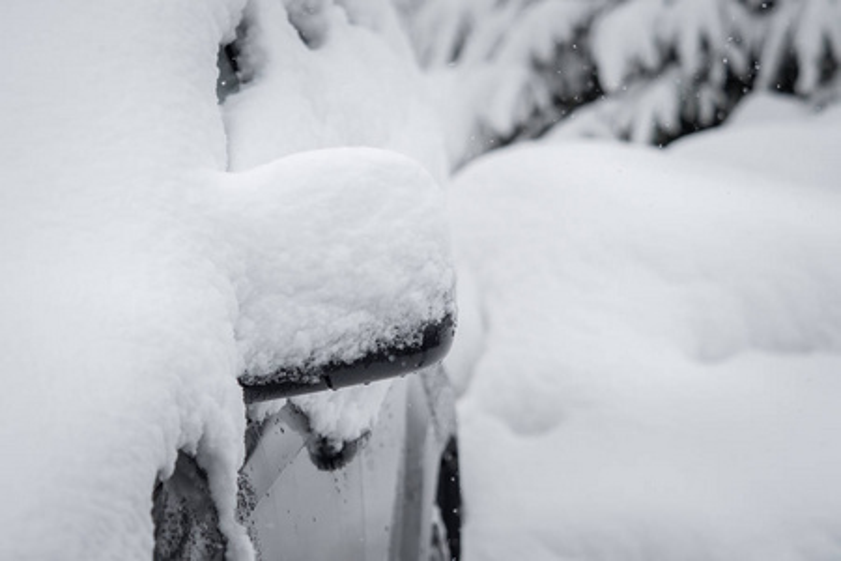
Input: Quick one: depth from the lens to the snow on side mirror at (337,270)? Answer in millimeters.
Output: Along the camera's viewing axis, the snow on side mirror at (337,270) is 1009 mm out.
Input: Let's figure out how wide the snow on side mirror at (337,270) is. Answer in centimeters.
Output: The span of the snow on side mirror at (337,270) from edge to edge is 23.2 cm.
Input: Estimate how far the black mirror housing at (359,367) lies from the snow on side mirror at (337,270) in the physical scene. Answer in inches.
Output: Between the snow on side mirror at (337,270) and the black mirror housing at (359,367), the distance is 3.8 in.
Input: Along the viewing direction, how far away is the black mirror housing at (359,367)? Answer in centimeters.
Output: The estimated depth of the black mirror housing at (359,367) from the camera is 100.0 cm.
